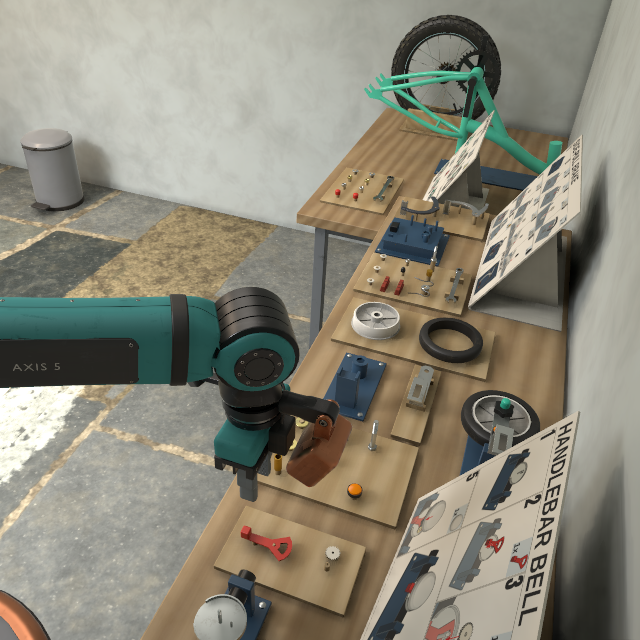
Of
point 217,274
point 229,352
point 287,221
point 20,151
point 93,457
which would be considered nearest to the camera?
point 229,352

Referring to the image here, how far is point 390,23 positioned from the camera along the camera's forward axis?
2.506 metres

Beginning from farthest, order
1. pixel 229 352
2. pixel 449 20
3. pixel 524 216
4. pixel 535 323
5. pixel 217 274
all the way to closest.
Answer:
pixel 217 274
pixel 449 20
pixel 524 216
pixel 535 323
pixel 229 352

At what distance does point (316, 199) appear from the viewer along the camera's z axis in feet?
6.388

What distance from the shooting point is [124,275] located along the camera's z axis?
2.823m

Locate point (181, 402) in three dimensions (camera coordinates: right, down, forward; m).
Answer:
(-0.502, 0.299, 2.197)

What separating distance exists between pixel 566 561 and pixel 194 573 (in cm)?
49.0

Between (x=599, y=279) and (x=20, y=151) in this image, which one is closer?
(x=599, y=279)

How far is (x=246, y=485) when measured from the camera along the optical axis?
711mm

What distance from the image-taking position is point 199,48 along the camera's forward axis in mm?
2850

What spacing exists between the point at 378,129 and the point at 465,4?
22.62 inches

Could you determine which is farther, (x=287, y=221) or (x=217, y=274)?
(x=287, y=221)

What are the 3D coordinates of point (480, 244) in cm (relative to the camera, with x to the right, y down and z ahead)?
(40.0, -18.8, 151.1)

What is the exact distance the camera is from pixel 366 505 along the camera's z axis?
878mm

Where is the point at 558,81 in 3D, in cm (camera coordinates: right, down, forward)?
(95.1, -95.1, 241.7)

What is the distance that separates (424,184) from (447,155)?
0.294m

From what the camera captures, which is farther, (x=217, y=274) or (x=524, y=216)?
(x=217, y=274)

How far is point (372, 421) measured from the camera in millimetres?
1019

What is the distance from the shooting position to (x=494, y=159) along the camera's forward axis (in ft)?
7.502

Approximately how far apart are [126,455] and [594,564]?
1.630m

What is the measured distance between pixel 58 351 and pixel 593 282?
95.6 cm

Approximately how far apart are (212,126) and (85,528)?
2.048 m

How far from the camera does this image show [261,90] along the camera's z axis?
9.396ft
